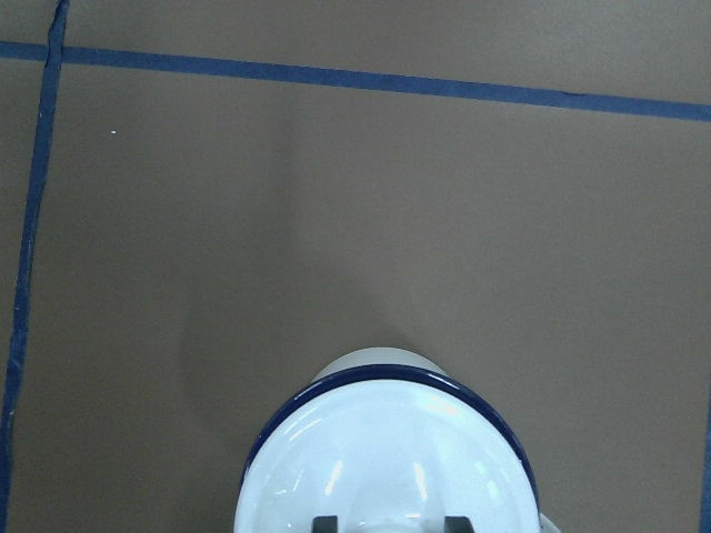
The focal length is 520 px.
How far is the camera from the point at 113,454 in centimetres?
29.0

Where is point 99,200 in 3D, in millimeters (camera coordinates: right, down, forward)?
(-147, -40, 295)

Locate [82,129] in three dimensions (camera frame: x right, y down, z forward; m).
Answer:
(-0.157, -0.081, 0.296)

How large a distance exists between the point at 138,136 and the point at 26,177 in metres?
0.069

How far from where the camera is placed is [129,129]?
0.296 meters

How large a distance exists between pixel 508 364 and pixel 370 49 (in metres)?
0.196

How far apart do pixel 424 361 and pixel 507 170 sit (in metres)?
0.118

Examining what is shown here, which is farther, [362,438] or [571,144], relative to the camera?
[571,144]

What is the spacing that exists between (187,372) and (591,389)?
0.228m

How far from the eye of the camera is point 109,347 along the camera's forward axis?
29.2 cm

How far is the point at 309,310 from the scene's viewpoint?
0.293 meters

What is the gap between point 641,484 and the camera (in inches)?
11.35

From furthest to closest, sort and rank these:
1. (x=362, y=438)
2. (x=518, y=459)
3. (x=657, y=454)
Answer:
(x=657, y=454) > (x=518, y=459) > (x=362, y=438)

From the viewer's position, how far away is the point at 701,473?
0.288m

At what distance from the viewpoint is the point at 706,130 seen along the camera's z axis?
0.966ft

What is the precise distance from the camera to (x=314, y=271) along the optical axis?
29.3 centimetres

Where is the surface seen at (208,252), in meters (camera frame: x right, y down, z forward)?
(-0.084, -0.010, 0.294)

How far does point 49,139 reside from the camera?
0.296 meters

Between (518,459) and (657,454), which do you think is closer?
(518,459)

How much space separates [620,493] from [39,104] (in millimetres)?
398

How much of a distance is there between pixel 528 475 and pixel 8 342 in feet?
0.929

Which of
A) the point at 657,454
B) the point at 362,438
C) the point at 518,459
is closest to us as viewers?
the point at 362,438

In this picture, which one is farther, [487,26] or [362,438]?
[487,26]
